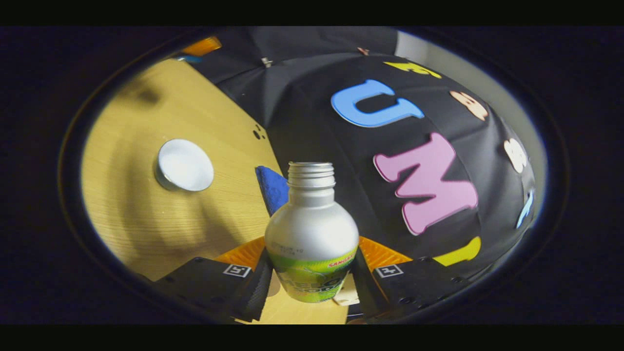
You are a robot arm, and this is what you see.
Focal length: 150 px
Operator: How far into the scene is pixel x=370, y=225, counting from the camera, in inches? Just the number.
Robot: 17.8
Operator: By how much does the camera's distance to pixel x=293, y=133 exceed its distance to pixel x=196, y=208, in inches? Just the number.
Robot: 16.9
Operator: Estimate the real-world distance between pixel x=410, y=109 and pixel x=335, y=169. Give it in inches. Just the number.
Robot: 17.1
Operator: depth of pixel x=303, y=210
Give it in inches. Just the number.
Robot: 3.7
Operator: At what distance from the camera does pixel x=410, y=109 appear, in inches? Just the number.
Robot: 15.2
